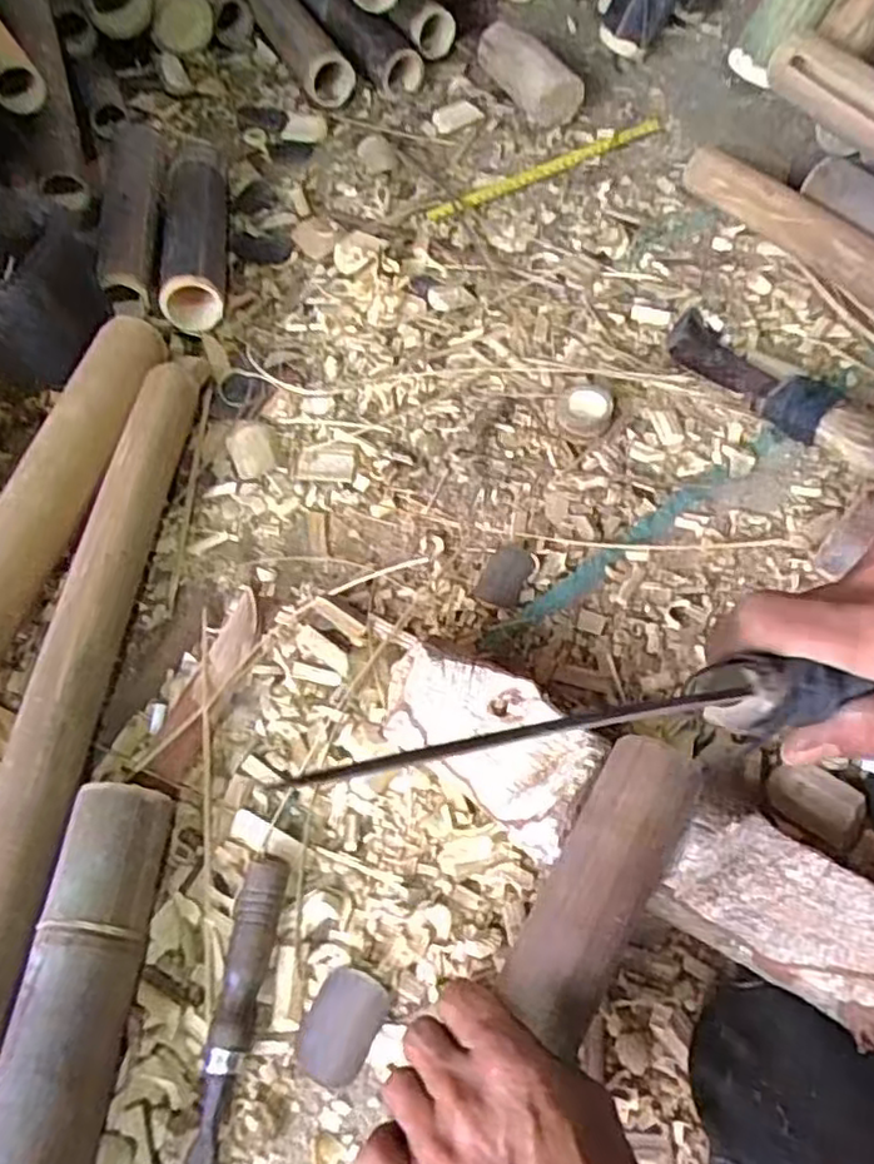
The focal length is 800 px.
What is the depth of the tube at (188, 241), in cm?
79.4
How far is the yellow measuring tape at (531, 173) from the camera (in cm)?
86.9
